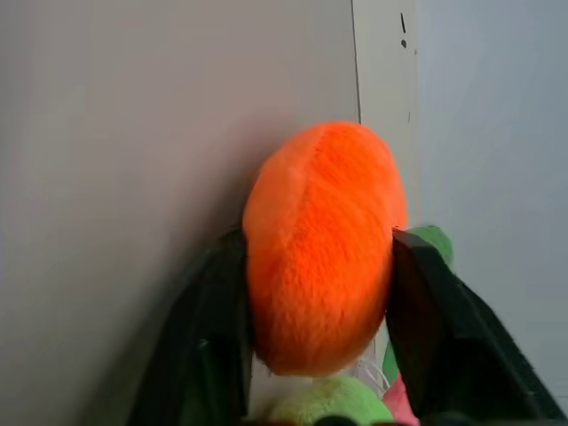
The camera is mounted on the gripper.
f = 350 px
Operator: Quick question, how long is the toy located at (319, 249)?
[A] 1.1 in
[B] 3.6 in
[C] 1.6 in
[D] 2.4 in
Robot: D
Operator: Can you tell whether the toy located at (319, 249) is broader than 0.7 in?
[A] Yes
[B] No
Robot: A
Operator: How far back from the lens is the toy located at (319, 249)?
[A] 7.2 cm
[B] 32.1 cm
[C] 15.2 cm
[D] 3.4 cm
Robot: A
